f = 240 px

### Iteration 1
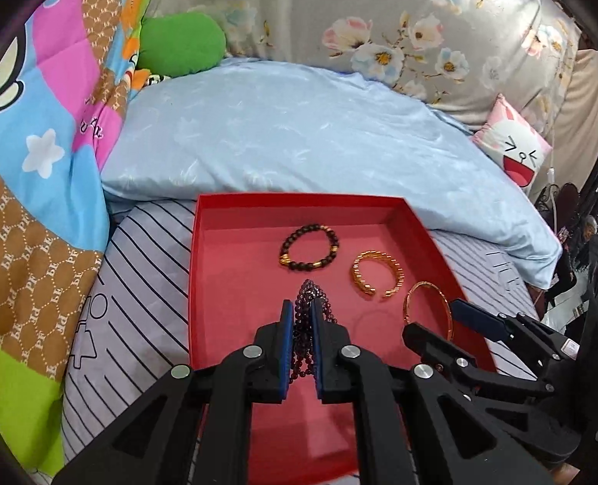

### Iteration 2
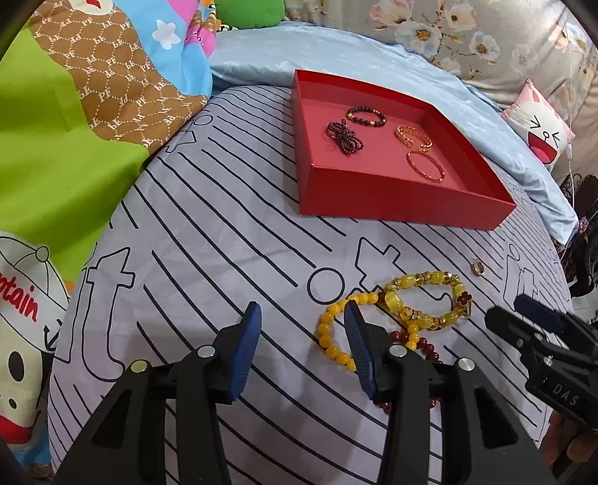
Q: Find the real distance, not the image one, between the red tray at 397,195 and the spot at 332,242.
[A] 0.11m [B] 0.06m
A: B
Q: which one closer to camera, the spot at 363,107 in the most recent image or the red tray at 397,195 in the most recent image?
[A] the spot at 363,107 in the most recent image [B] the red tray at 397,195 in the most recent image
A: B
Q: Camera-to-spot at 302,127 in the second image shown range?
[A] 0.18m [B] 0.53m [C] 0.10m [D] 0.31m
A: A
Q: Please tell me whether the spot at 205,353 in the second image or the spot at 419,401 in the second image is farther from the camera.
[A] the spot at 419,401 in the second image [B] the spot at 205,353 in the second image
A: B
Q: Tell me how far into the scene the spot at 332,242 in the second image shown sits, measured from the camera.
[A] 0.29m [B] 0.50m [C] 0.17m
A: C
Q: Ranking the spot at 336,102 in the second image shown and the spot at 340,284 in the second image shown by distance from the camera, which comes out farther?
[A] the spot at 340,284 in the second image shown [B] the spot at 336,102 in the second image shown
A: B
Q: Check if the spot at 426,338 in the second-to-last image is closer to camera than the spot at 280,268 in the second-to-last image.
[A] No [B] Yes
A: B
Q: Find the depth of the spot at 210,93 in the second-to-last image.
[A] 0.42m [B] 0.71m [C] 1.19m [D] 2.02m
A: A
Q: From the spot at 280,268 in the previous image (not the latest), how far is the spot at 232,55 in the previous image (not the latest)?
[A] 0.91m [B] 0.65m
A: A
